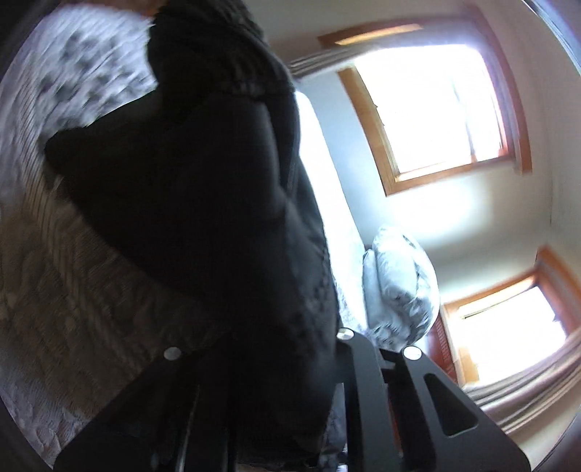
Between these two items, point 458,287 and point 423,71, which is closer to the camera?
point 423,71

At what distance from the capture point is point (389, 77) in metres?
1.511

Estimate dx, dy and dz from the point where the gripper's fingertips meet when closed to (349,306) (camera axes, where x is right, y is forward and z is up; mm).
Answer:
(241, 729, -243)

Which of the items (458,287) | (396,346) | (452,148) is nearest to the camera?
(396,346)

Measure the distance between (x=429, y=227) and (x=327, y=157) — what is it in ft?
4.944

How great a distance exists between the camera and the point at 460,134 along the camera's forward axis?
154.5 cm

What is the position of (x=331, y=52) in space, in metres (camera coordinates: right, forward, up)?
(0.340, 1.358, 1.545)

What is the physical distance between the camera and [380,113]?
1732mm

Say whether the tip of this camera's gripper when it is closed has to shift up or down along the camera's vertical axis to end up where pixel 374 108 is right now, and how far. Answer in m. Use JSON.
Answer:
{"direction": "up", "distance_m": 1.199}

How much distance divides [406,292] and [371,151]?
52.26 inches

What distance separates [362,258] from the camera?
1.470 metres

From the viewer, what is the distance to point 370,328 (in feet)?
3.533

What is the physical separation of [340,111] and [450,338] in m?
2.271

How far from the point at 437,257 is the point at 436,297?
1346 millimetres

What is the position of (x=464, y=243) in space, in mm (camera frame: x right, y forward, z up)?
(2033, 2035, -63)

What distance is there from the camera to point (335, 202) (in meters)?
1.175

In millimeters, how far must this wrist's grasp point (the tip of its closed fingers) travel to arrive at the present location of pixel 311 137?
1057

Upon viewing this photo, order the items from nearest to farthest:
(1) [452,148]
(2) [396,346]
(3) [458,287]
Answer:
(2) [396,346] < (1) [452,148] < (3) [458,287]

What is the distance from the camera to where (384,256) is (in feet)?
4.422

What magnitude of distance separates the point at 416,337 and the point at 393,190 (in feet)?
4.481

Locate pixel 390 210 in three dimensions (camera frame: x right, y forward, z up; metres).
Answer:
(0.999, 2.070, 0.281)

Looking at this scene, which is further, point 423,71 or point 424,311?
point 423,71

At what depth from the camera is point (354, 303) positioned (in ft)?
3.126

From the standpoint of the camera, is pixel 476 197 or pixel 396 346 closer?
pixel 396 346

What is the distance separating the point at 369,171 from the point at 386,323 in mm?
1387

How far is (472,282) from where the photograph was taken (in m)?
2.113
